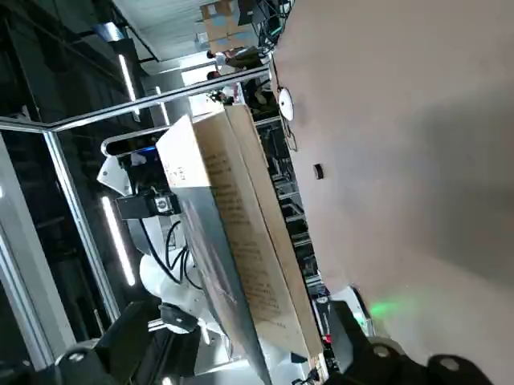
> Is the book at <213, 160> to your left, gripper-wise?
yes
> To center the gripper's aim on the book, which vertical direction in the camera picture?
Nudge it up.
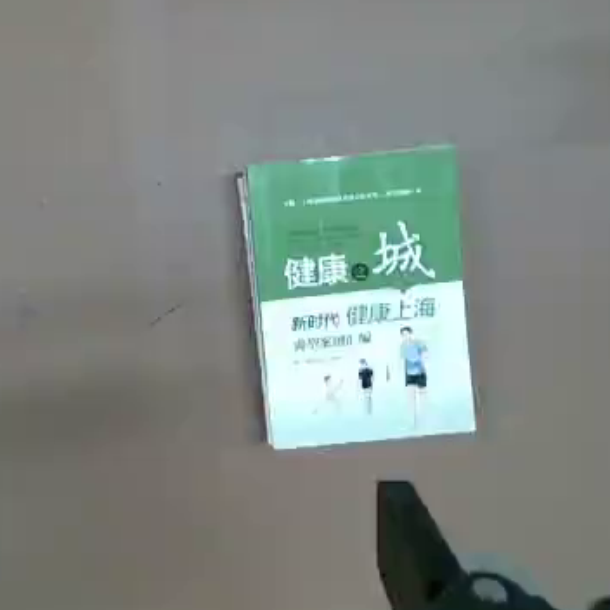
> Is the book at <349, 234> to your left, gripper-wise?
no
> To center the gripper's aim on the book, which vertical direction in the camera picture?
Nudge it up.
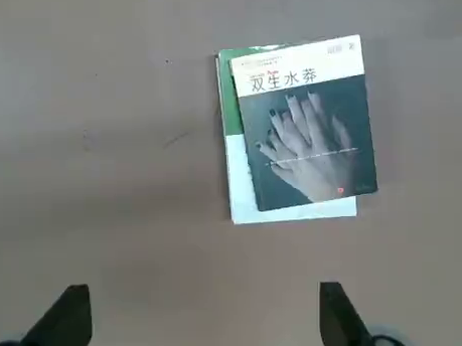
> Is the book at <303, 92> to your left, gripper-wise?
no
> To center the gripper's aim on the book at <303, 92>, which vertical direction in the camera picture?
Nudge it up.
